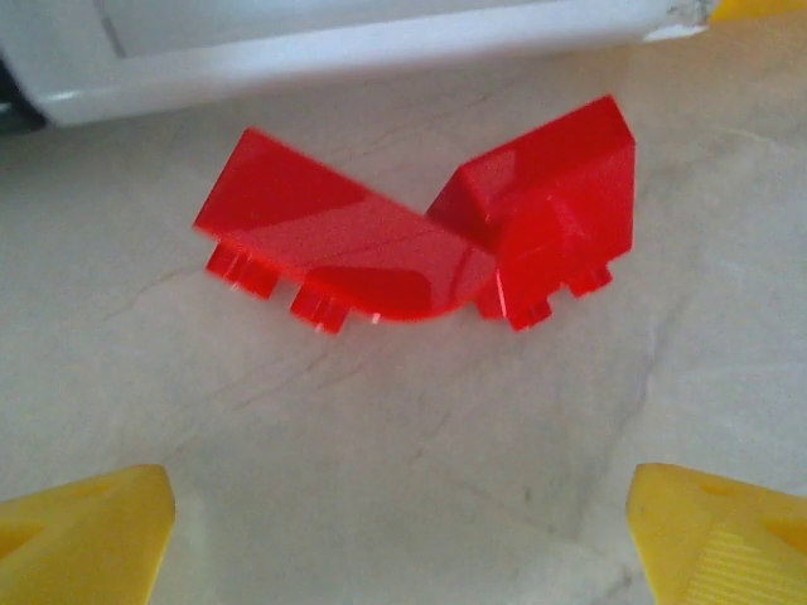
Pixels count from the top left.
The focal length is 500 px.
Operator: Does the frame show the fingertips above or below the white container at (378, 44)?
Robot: The fingertips appear below the white container at (378, 44) in the frame.
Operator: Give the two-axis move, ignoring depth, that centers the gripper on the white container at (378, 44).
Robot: Just 0.4 cm to the left and 7.5 cm up.
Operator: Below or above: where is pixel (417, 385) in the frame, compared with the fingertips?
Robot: Pixel (417, 385) appears above the fingertips in the frame.
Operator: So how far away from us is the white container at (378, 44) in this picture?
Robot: The camera is 8.1 cm from the white container at (378, 44).
